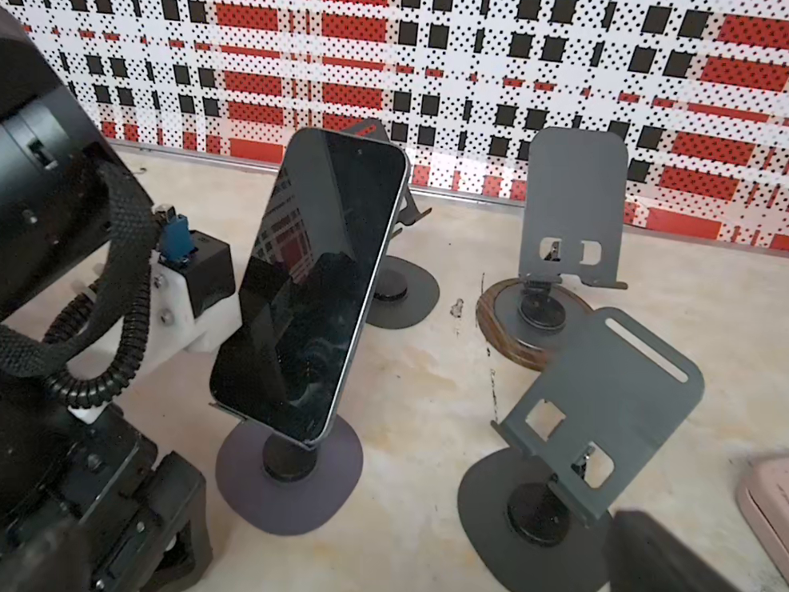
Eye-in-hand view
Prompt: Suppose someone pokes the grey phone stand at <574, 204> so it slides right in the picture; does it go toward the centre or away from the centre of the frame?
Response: away from the centre

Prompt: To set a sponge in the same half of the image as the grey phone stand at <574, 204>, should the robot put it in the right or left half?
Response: right

